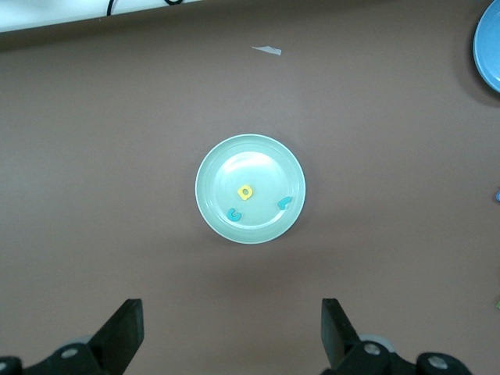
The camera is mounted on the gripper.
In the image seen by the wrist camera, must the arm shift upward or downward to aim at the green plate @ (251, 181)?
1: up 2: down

1

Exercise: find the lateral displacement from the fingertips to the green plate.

Right: 0.7 cm

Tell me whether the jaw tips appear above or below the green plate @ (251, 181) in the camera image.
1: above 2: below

2

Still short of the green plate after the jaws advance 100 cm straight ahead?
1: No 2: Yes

1

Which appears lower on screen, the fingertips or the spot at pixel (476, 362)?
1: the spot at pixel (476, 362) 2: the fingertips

1

